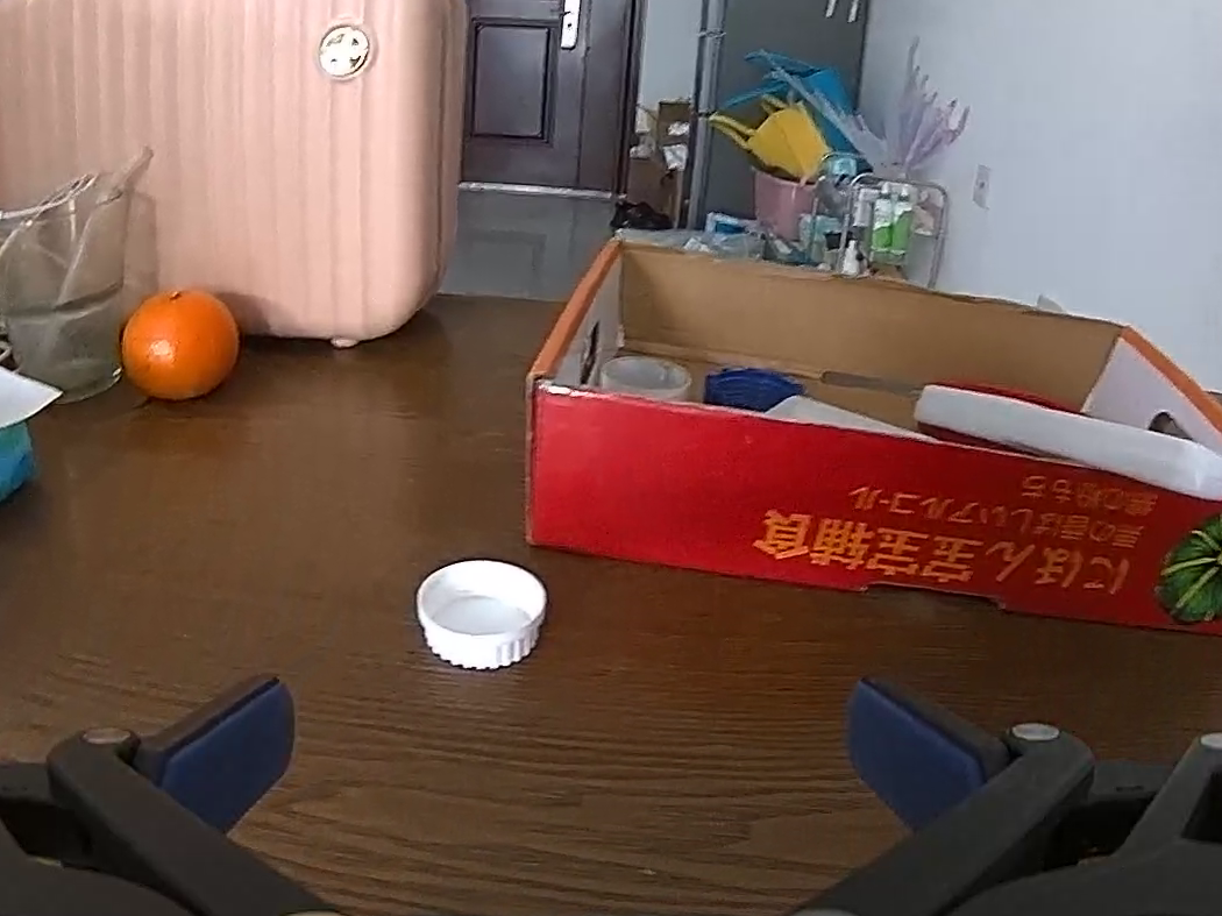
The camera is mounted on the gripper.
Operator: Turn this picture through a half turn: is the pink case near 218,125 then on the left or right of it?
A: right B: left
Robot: A
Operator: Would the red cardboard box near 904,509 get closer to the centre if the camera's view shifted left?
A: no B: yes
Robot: A
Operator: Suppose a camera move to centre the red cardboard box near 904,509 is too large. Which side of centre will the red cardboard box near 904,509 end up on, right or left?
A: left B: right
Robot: A
